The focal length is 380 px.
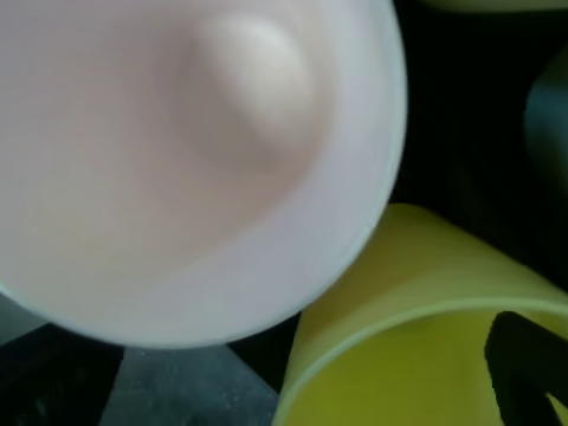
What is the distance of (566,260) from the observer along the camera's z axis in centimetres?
15.6

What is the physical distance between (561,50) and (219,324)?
14.9 cm

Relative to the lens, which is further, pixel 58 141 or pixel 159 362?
pixel 159 362

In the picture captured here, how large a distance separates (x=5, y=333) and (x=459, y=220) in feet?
0.653

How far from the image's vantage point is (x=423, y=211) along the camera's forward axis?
0.481 feet

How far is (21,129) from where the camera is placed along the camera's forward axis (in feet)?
0.244

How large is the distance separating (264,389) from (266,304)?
12.3cm

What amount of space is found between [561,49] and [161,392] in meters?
0.212

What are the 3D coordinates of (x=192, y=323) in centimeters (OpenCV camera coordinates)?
(-1.6, 1.9, 6.6)

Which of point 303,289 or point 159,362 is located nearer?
point 303,289

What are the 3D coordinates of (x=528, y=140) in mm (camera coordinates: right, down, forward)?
(92, -27, 143)

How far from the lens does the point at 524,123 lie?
0.143 meters

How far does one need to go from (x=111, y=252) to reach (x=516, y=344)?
8.3 cm

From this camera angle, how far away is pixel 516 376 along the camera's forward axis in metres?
0.078

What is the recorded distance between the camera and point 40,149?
76 mm

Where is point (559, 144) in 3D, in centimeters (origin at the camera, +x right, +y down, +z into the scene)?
(9.3, -2.3, 12.8)

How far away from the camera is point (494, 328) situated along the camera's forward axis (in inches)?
3.44

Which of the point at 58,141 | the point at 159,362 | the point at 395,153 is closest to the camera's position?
the point at 395,153

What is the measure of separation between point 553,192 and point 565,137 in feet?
0.102

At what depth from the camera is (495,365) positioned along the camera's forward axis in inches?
3.42

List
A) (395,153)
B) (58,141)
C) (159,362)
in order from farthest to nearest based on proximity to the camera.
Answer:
(159,362) > (58,141) > (395,153)

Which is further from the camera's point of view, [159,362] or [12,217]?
[159,362]

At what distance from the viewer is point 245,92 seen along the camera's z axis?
0.417 ft
